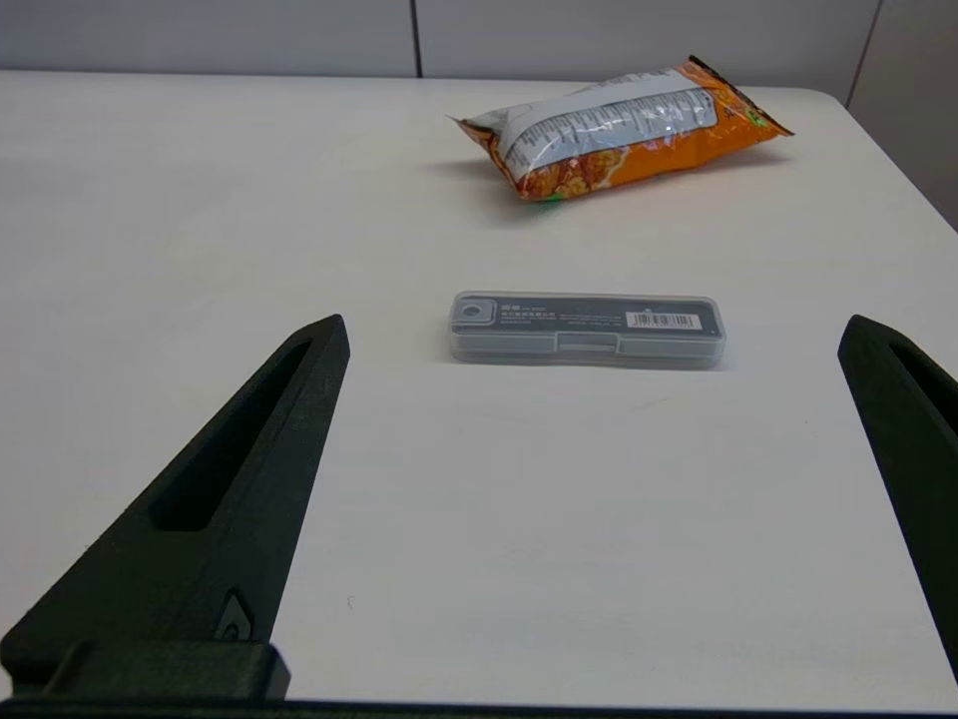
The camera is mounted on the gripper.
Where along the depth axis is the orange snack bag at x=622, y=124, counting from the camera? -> 44.3 cm.
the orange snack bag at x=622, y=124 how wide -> 7.7 cm.
